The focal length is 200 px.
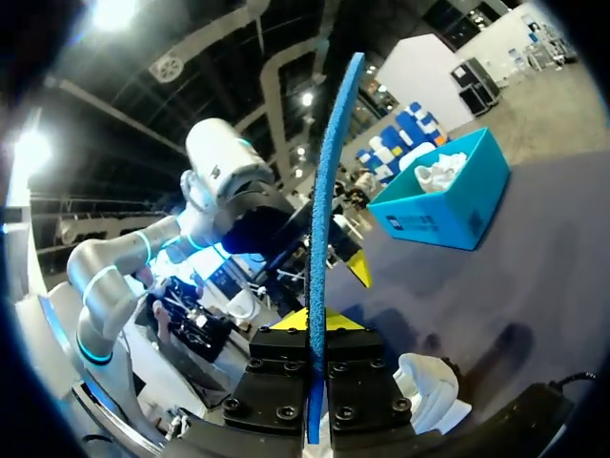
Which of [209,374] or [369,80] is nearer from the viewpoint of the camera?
[209,374]

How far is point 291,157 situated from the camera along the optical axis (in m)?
6.634

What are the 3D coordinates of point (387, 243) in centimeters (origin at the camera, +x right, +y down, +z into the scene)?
(23.4, 3.1, 65.2)

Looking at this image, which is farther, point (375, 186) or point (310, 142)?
point (310, 142)

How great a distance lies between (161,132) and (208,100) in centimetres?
133.8

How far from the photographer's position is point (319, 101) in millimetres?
6010

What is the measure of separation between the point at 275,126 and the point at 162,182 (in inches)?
156.87

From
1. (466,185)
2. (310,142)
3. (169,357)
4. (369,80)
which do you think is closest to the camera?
(466,185)

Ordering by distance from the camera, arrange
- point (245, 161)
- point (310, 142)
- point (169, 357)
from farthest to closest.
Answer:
point (310, 142) → point (169, 357) → point (245, 161)

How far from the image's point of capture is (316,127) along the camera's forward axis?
6.620 metres

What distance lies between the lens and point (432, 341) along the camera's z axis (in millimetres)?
245

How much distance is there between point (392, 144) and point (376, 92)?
2.764m

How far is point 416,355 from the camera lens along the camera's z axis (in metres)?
0.147

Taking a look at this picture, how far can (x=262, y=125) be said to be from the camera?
17.690 ft

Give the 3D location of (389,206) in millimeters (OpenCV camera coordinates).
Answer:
(190, -75, 512)

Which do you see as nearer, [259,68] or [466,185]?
[466,185]

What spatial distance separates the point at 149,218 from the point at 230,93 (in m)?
4.318

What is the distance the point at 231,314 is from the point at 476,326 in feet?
14.045

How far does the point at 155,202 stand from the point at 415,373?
22.262ft

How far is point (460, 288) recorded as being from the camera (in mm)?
278

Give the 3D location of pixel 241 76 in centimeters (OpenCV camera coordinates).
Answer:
(-184.3, -379.3, 345.3)

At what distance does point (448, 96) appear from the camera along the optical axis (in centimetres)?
338.7

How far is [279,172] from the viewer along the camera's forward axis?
663.2 cm
